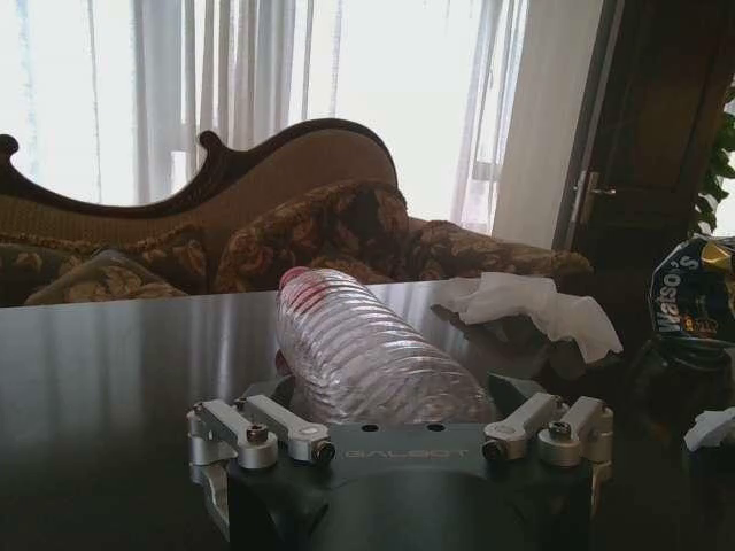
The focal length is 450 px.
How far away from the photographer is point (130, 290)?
110.1cm

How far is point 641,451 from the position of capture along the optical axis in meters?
0.23

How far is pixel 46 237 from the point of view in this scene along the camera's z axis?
3.940 feet

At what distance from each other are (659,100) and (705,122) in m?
0.33

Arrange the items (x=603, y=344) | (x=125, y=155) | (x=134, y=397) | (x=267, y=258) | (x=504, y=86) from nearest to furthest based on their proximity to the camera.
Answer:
(x=134, y=397) < (x=603, y=344) < (x=267, y=258) < (x=125, y=155) < (x=504, y=86)

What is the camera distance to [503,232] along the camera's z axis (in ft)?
8.13

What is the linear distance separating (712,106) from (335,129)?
1866 mm

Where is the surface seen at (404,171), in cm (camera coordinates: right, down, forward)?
(22.3, -64.5, 268.2)

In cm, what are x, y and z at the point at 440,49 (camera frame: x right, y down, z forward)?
(42.5, -133.8, 261.3)

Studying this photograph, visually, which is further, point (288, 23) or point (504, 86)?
point (504, 86)

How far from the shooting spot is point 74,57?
1.70 metres

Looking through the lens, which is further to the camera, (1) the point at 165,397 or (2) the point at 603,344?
(2) the point at 603,344

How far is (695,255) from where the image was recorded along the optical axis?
385 millimetres

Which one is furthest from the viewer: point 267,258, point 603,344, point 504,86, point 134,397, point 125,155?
point 504,86

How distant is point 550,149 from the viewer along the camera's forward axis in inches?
86.53

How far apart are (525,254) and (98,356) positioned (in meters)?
1.24

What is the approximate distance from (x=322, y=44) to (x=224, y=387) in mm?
2357

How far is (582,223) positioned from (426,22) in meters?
1.43

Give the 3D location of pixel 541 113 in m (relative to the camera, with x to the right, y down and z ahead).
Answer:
(0.864, -0.830, 2.230)

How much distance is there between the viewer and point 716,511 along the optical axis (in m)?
0.19

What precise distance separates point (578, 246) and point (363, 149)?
1.12 meters

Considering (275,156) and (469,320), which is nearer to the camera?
(469,320)

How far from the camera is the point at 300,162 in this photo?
1645mm
